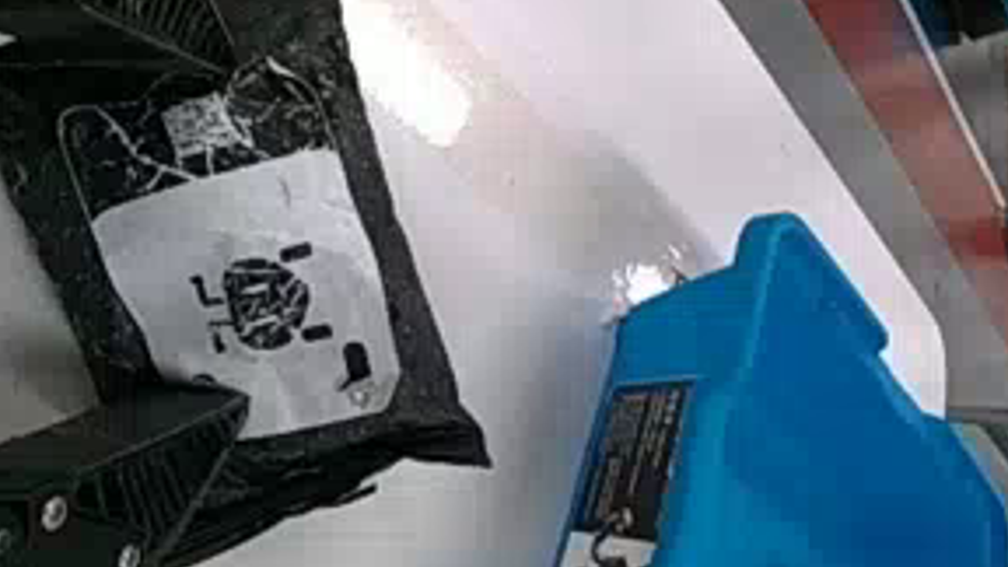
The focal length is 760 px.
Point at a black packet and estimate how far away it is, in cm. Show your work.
Location: (201, 197)
Opposite edges: (69, 313), (391, 206)
Apparent size = sqrt((391 - 69)^2 + (313 - 206)^2) = 339 px
Actual size: about 7.7 cm
Distance from the camera = focal length * actual size / apparent size = 760 * 7.7 / 339 = 17.3 cm
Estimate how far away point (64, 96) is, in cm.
16.7
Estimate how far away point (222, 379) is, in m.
0.167
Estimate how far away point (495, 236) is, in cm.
27.4
